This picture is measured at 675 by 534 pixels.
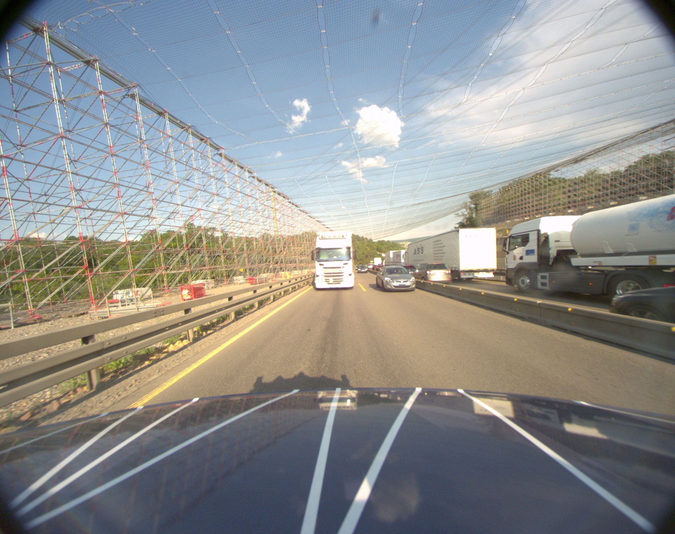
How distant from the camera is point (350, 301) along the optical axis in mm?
10993

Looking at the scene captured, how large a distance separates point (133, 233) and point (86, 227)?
18.1 feet

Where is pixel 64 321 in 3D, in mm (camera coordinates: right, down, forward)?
(-14133, 2640, 12197)

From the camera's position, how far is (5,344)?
26.7 feet

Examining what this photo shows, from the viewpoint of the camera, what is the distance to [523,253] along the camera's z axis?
10925 millimetres

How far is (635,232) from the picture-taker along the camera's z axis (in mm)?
6836

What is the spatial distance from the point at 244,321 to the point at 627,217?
12.2 meters

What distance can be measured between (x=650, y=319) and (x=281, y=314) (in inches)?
339

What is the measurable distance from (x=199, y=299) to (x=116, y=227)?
1121cm

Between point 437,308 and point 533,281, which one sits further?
point 533,281

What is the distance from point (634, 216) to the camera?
700 cm

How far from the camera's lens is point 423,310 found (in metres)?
8.27

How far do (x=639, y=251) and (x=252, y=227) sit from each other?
34.8m

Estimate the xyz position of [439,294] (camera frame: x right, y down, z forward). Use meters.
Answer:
(4.86, 1.20, 11.45)

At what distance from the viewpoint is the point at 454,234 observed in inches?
690

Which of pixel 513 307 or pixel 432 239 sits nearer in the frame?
pixel 513 307

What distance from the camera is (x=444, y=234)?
63.7 feet

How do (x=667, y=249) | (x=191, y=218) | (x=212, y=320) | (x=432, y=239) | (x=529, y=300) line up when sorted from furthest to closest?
1. (x=191, y=218)
2. (x=432, y=239)
3. (x=529, y=300)
4. (x=667, y=249)
5. (x=212, y=320)

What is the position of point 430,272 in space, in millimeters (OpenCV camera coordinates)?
(5707, 196, 14745)

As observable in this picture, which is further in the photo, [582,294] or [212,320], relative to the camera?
[582,294]

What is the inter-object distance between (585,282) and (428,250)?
15.3 metres

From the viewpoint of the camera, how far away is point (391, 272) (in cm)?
1535

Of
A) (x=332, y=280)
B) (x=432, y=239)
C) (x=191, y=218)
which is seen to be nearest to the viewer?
(x=332, y=280)
